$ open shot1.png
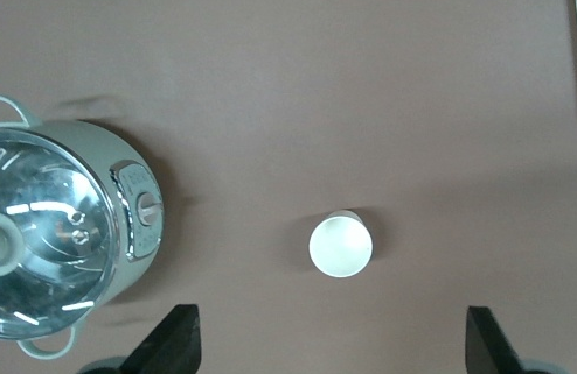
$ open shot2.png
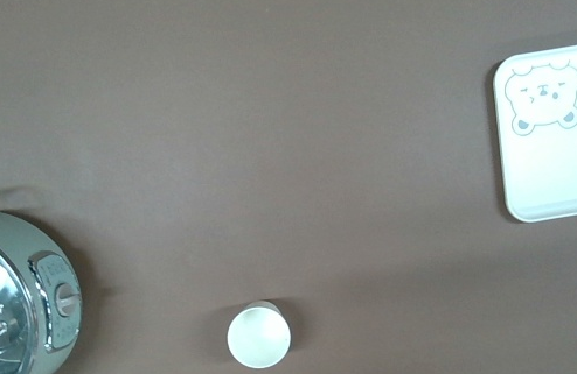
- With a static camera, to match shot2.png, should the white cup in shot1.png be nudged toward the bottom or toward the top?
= toward the bottom
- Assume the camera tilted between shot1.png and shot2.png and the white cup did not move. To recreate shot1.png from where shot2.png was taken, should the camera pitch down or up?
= down
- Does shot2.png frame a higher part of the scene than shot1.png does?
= yes
